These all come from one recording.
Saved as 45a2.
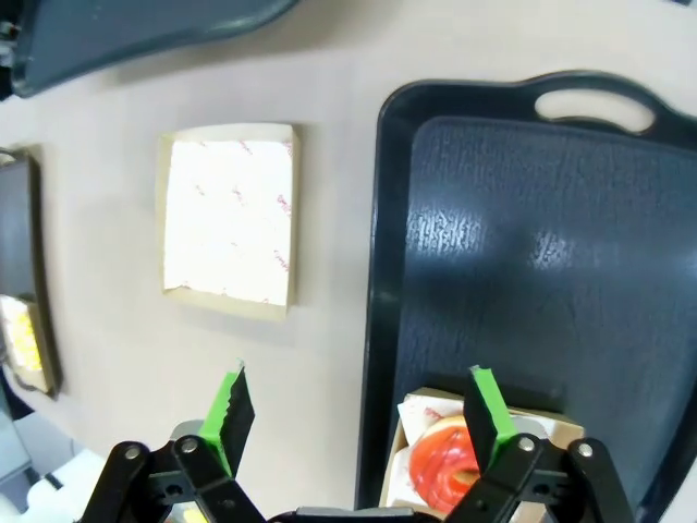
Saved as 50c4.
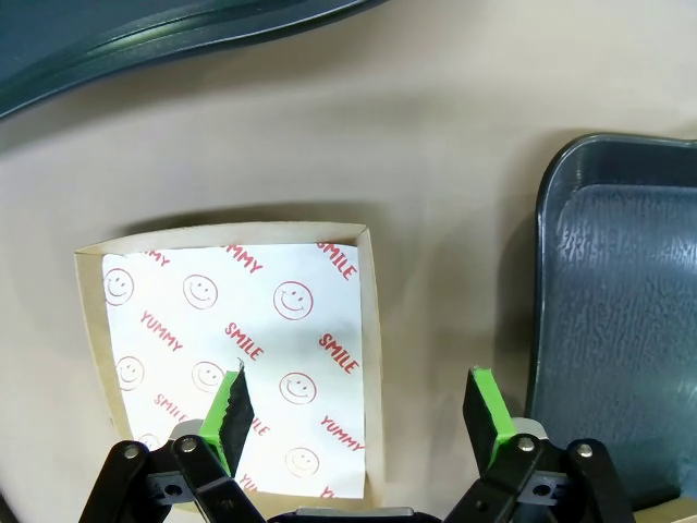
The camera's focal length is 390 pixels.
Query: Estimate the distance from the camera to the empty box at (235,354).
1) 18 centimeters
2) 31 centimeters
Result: 1
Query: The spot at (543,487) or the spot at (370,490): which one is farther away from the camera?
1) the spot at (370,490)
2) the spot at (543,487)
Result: 1
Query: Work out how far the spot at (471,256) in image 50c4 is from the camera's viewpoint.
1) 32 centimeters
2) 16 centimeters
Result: 2
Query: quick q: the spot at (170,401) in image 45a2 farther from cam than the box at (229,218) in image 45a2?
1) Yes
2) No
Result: 1
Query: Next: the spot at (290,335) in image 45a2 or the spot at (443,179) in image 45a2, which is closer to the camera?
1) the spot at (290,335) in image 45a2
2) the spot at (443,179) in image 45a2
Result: 2
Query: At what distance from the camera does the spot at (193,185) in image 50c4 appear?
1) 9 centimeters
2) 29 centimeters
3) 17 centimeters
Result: 3
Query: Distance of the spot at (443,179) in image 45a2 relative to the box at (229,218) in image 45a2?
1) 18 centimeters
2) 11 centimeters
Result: 1
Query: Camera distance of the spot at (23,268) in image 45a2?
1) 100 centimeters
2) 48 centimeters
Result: 2
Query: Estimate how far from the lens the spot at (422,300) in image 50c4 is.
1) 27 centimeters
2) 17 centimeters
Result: 2
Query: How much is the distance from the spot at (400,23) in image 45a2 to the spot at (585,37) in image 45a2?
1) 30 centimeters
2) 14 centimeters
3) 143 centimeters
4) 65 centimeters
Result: 2
